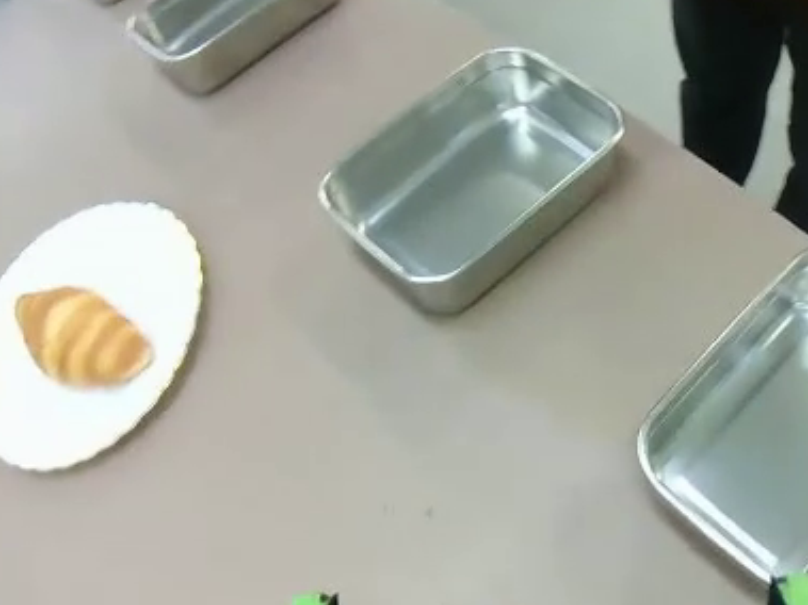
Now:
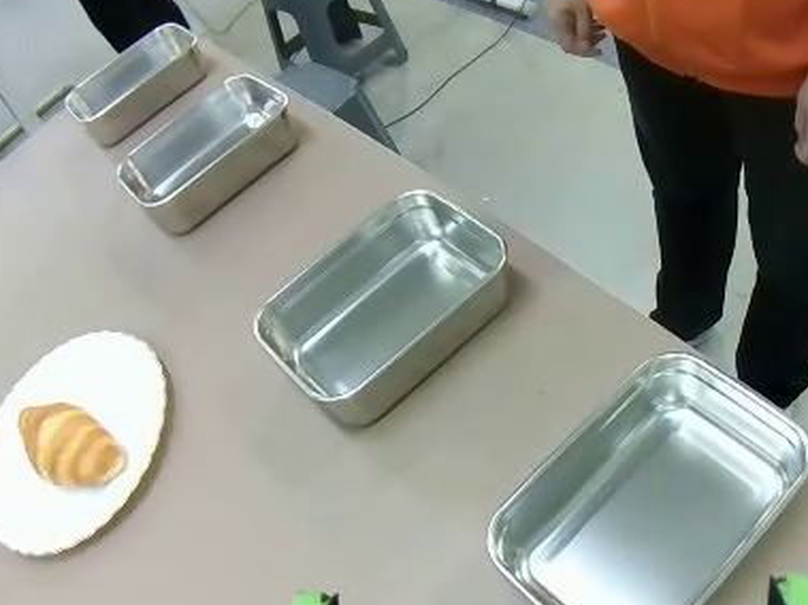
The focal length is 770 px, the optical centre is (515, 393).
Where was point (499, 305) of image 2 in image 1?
[603, 183]
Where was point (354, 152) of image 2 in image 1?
[412, 8]
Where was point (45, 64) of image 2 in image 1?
out of view
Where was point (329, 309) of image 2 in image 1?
[401, 178]
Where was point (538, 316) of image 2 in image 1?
[649, 197]
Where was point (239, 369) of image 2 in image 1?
[290, 245]
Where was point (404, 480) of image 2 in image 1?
[506, 377]
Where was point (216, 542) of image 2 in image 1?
[273, 450]
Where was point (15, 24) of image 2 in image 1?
out of view
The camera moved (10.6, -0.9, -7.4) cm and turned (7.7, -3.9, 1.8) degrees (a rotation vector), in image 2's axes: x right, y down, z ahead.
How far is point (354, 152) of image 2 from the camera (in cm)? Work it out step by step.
In image 1: (412, 8)
Lens distortion: too large to triangulate
Estimated depth: about 73.7 cm
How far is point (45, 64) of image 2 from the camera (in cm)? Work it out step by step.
In image 1: out of view, so can't triangulate
Estimated depth: about 282.3 cm
